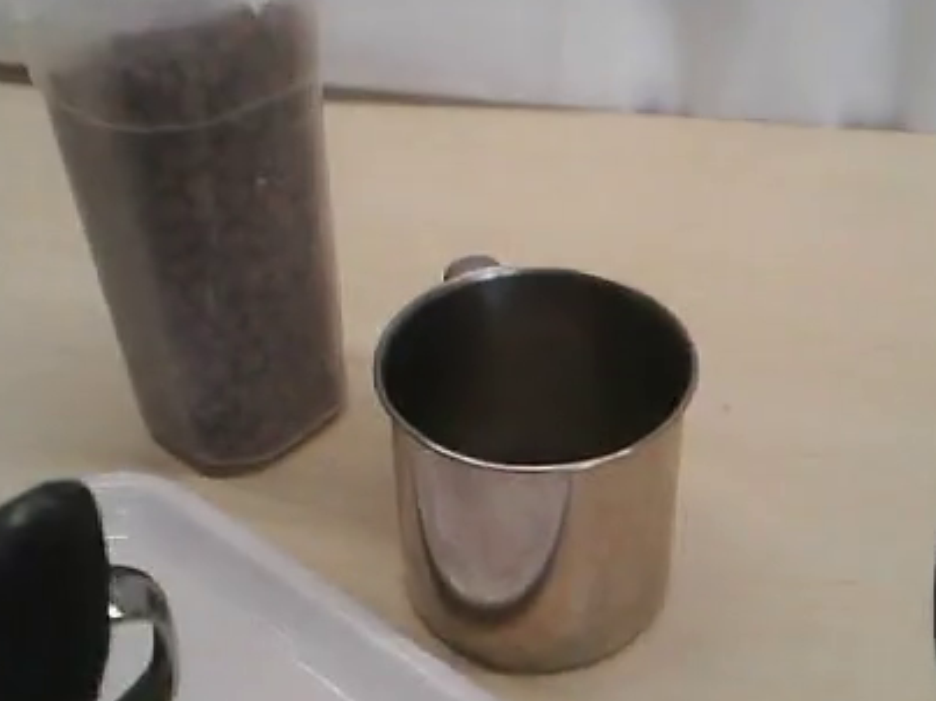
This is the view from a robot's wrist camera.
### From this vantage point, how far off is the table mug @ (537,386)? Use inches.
13.3in.

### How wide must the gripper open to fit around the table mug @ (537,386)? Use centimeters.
7.2cm.

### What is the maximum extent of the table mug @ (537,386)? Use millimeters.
110mm.

